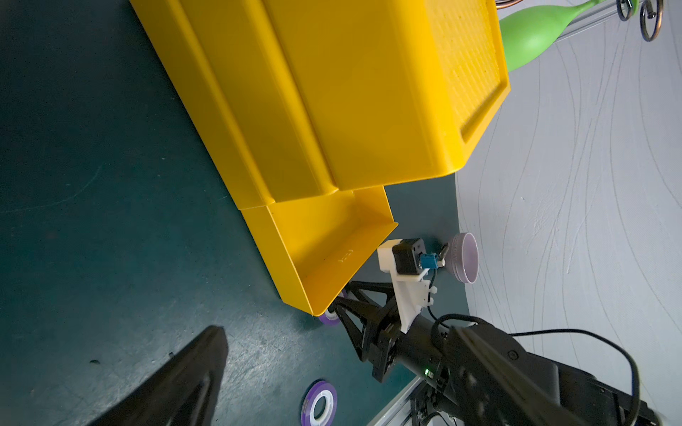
The distance between the lens and the purple tape roll at column 323, row 389 is 12.0 inches.
The horizontal and vertical correction to target the purple tape roll at column 323, row 389 is 0.8 inches left and 9.6 inches down.
